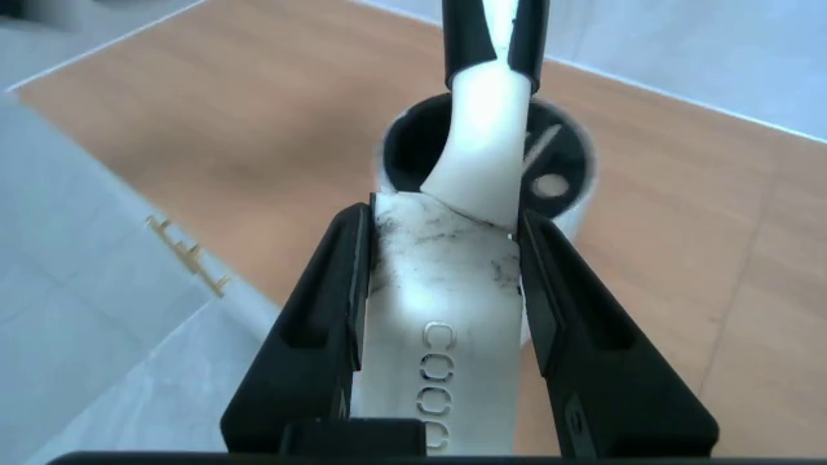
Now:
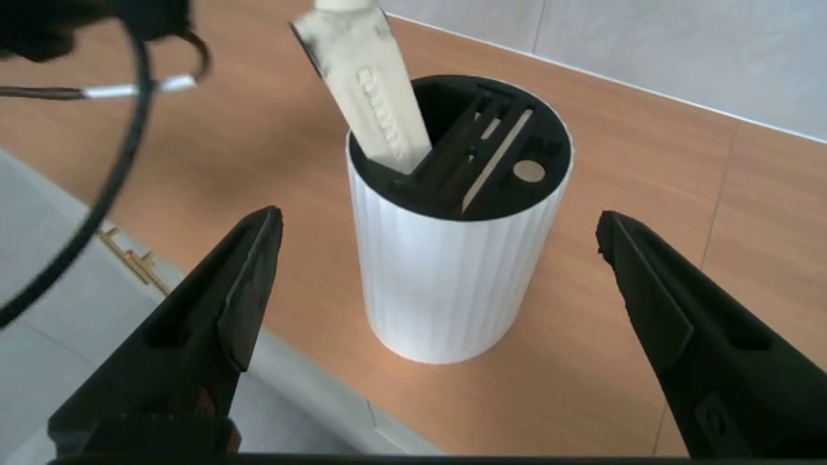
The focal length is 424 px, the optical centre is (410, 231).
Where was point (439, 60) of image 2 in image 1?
hidden
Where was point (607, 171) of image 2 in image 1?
[643, 183]
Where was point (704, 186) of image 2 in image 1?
[746, 203]
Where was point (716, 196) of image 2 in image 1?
[758, 214]
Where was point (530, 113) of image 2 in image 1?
[558, 127]
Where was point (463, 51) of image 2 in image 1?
hidden
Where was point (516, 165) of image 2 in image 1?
[539, 179]
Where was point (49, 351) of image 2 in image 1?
[105, 330]
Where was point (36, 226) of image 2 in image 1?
[99, 215]
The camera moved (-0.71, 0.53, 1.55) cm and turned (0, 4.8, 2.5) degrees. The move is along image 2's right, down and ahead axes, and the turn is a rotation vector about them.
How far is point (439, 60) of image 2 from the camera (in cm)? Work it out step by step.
Match in image 1: hidden, so can't triangulate
Estimated depth ≈ 73.1 cm
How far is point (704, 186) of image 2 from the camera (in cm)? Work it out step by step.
Match in image 1: (746, 203)
Lens distortion: small
Without the rotation = (746, 203) rotated by (0, -4.8, -2.5) degrees = (690, 192)
Parallax in x = 690 - 704 = -14 px
Pixels from centre = 690 - 410 = 280 px
Depth = (focal length × move right - pixels from centre × move ahead) / parallax = (424 × (-0.71) - 280 × 1.55) / (-14) = (-301.04 - 434) / (-14) = -735.04 / (-14) = 52.5 cm
